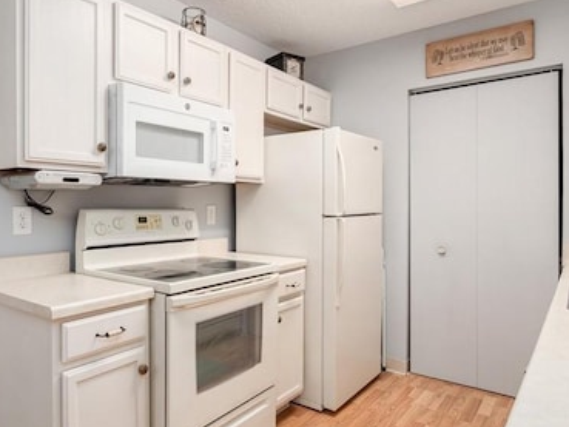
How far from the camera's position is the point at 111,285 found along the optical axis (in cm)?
167

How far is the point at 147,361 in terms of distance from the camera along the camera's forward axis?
1623 mm

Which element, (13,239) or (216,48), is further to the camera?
(216,48)

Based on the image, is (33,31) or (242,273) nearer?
(33,31)

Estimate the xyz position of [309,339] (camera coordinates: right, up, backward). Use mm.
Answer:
(135, -764, -2667)

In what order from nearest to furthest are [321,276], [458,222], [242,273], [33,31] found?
1. [33,31]
2. [242,273]
3. [321,276]
4. [458,222]

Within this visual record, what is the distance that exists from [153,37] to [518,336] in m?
2.75

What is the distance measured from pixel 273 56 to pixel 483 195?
1.72m

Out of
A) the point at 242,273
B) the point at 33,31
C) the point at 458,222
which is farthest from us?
the point at 458,222

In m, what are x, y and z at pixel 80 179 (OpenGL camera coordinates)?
(-0.83, 0.14, -1.68)

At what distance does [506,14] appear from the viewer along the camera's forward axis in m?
2.93

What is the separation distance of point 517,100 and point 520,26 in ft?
1.45

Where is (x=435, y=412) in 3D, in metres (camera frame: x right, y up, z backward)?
(0.87, -1.16, -2.67)

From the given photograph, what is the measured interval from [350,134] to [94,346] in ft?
6.31

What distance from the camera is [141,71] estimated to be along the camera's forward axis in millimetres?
1938

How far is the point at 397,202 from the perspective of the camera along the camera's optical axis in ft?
10.8

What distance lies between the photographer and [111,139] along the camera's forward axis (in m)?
1.81

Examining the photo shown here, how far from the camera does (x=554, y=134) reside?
111 inches

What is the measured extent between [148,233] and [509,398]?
2443 mm

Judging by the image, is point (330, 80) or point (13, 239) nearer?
point (13, 239)

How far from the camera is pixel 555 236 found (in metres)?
2.80

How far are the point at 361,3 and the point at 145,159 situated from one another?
67.3 inches

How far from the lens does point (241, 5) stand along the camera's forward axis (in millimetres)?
2671
